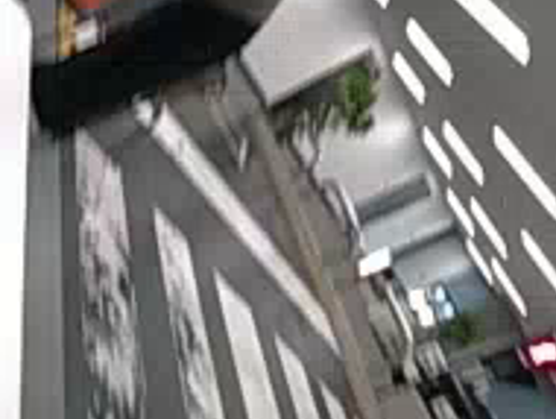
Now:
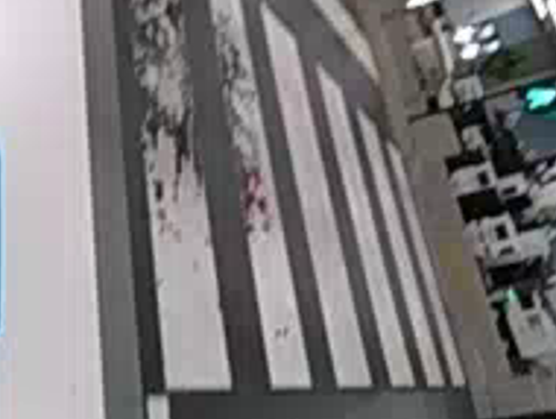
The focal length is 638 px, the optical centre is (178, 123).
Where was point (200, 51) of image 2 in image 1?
[153, 326]
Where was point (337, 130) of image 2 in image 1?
[303, 411]
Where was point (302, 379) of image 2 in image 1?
out of view
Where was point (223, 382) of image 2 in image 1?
out of view
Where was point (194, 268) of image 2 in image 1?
out of view
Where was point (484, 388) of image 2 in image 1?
out of view
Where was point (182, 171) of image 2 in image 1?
out of view
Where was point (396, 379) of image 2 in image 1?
out of view
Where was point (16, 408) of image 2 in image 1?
out of view
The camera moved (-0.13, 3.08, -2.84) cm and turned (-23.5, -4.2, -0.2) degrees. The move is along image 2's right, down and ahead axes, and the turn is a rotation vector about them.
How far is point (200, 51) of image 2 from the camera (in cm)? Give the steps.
In image 1: (153, 326)
Lens distortion: small
With the camera's turn undone = (153, 326) rotated by (23.5, 4.2, 0.2) degrees = (200, 58)
Shift in y = 58 - 51 = 7 px, too small to triangulate
Estimated depth ≈ 287.1 cm
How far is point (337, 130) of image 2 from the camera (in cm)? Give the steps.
In image 1: (303, 411)
Lens distortion: small
With the camera's turn undone = (303, 411) rotated by (23.5, 4.2, 0.2) degrees = (339, 134)
Shift in y = 134 - 130 = 4 px, too small to triangulate
Estimated depth ≈ 456.5 cm
